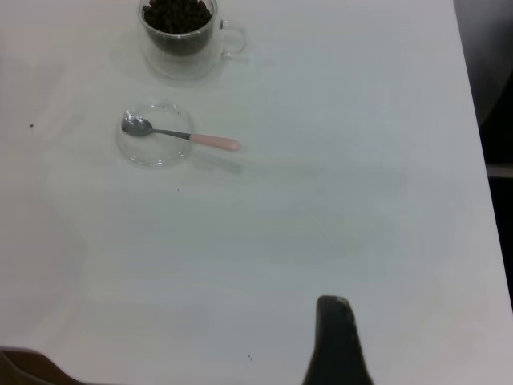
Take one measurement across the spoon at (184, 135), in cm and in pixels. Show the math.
Actual size ≈ 13.2 cm
Endpoints: (121, 123), (238, 146)
Apparent size = √((238 - 121)² + (146 - 123)²) = 119 px
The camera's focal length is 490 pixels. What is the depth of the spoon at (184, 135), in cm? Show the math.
Distance from the camera = focal length · actual size / apparent size = 490 · 13.2 / 119 = 54.4 cm
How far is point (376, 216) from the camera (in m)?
0.505
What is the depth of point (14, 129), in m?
0.525
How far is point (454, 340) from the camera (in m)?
0.451
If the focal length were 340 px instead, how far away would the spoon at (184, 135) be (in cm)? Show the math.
Distance from the camera = focal length · actual size / apparent size = 340 · 13.2 / 119 = 37.7 cm
